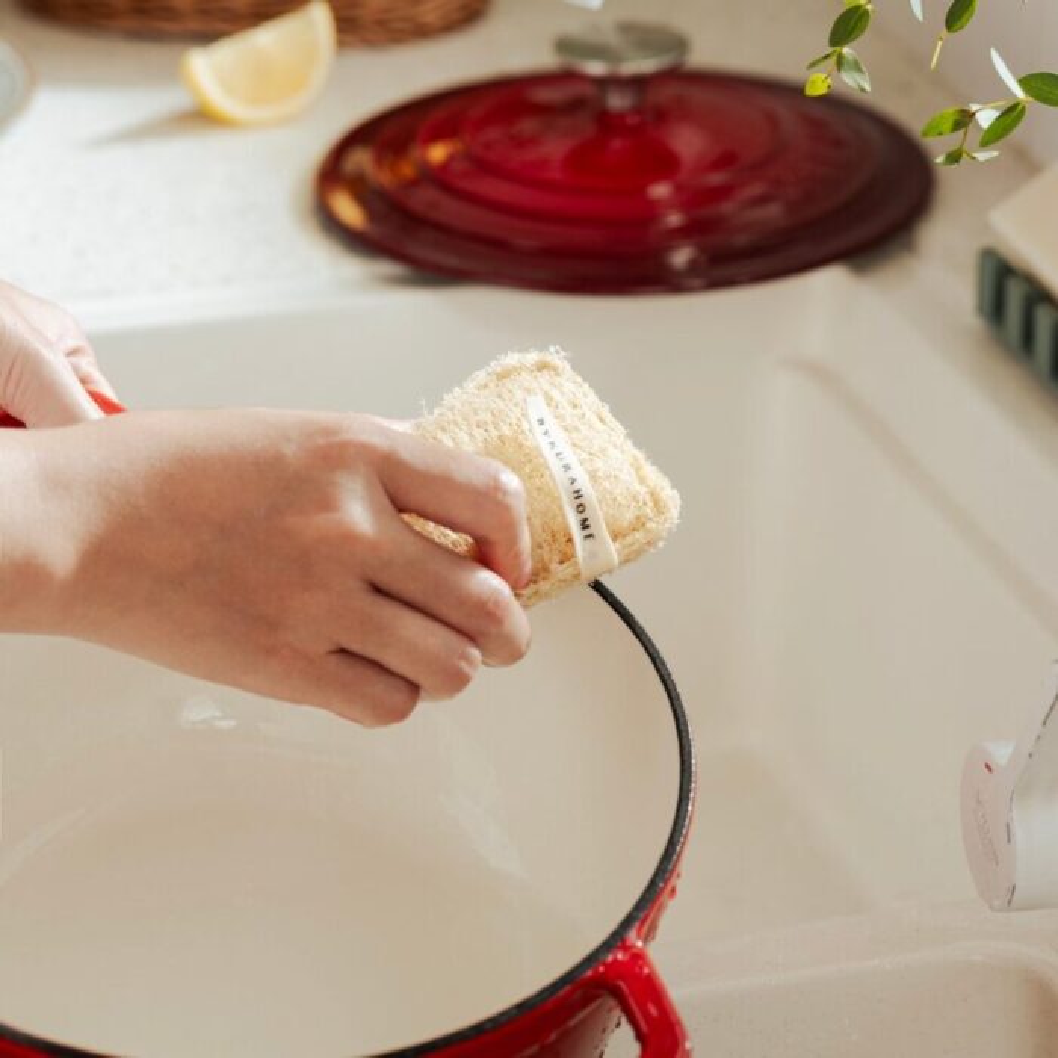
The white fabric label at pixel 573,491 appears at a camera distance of 74 cm.
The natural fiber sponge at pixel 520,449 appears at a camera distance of 76 cm.
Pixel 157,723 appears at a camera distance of 90 cm.
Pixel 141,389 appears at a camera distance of 114 cm.
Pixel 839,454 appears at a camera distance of 114 cm.
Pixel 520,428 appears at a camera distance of 77 cm.
